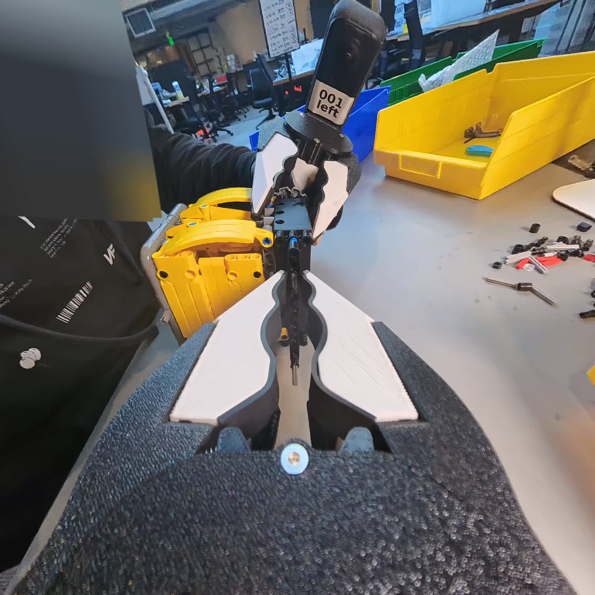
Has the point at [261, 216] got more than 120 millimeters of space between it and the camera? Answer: Yes.
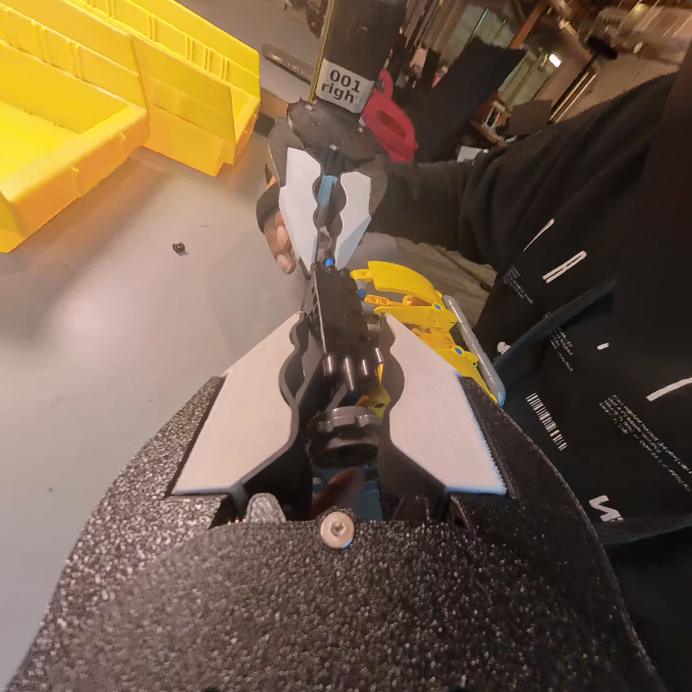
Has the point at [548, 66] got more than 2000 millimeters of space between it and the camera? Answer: Yes.
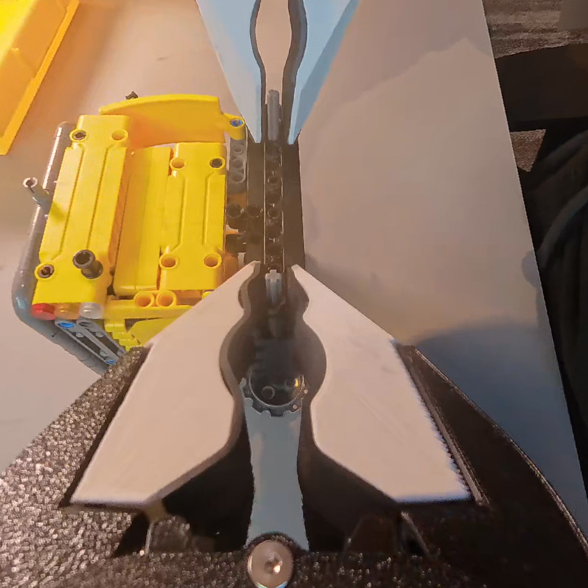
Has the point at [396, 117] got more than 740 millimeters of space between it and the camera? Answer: No.
